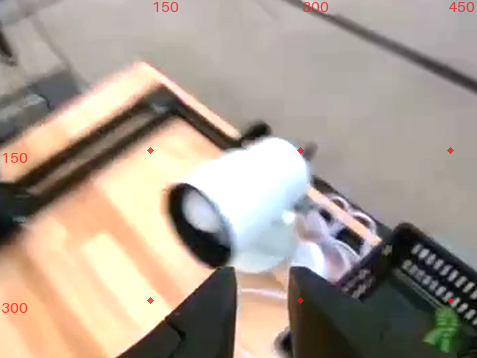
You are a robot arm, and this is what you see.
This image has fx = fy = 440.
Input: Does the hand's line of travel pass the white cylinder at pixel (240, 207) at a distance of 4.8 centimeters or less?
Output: nope
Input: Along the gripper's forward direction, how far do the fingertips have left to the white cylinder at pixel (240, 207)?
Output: roughly 32 centimeters
